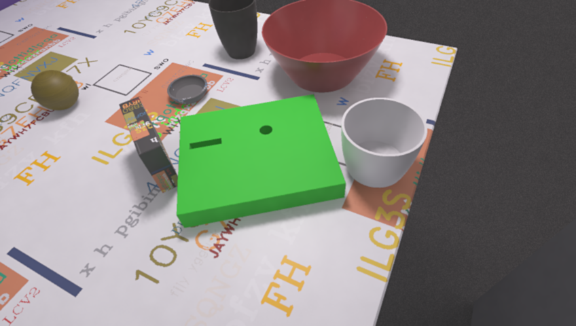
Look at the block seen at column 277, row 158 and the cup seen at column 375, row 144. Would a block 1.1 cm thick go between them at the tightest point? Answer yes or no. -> No.
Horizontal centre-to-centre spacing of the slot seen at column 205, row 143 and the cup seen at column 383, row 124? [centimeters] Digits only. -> 19.9
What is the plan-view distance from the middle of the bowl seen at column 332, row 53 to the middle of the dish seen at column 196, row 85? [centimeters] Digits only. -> 20.3
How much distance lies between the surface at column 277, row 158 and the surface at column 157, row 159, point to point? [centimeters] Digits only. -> 12.7
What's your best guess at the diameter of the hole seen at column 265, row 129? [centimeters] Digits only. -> 1.6
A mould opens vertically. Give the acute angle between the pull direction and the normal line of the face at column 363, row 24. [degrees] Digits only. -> 66
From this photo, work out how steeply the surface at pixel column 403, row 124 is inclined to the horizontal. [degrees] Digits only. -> 84
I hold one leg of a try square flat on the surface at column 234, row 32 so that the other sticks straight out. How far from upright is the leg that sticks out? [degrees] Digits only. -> 86
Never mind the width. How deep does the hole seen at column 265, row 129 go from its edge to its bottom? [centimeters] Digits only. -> 1.4
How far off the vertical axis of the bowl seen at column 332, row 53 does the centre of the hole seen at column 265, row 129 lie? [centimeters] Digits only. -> 16.6
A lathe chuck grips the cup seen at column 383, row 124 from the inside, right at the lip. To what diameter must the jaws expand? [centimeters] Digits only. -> 8.0
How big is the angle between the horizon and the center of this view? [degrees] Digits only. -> 51
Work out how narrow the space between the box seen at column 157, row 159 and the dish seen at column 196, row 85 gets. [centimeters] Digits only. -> 6.0
